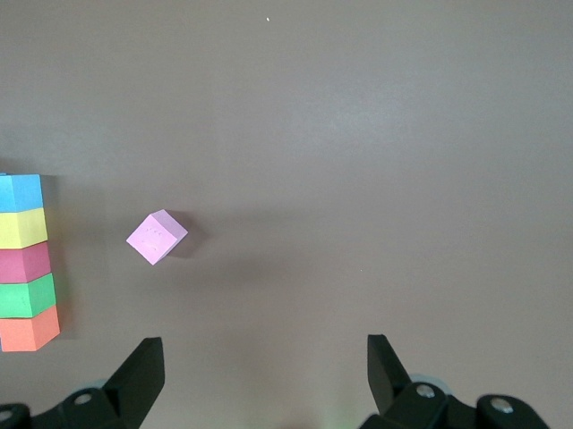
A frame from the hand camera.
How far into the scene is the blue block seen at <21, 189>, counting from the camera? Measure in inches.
approximately 22.5 in
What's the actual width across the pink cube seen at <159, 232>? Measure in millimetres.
approximately 77 mm
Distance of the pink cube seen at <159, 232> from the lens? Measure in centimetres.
approximately 55.8 cm
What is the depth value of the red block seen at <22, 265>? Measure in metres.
approximately 0.571 m
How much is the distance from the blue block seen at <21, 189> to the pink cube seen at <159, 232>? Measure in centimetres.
approximately 24.8 cm
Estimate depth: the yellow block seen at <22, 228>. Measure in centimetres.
approximately 57.1 cm
